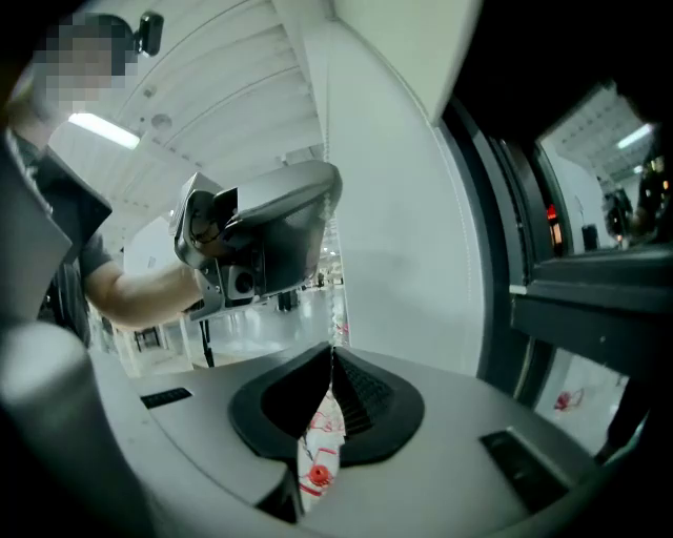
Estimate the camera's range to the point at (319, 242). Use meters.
0.143 meters
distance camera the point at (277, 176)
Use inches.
4.0 inches
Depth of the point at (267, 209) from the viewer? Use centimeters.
10.6 centimeters
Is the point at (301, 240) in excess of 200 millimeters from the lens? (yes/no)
no
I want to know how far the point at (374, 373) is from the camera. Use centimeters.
7.0 centimeters
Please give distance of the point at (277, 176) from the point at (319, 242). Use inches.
2.6 inches
